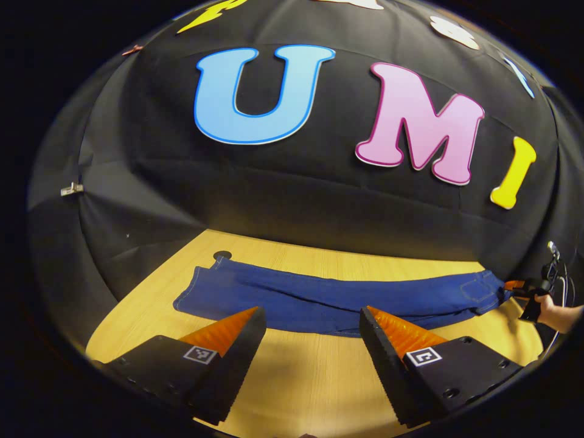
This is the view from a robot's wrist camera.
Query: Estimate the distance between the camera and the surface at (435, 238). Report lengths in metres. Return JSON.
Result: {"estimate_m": 0.519}
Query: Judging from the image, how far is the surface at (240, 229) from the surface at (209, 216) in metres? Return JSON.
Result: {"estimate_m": 0.114}
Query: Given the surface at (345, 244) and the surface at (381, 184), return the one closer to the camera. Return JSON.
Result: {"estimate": "surface at (381, 184)"}
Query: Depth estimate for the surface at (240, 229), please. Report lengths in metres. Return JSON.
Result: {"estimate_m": 0.621}
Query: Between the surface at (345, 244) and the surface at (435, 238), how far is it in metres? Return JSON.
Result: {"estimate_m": 0.308}
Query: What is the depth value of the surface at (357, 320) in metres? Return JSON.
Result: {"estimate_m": 0.352}
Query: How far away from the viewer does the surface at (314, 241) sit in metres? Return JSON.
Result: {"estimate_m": 0.601}
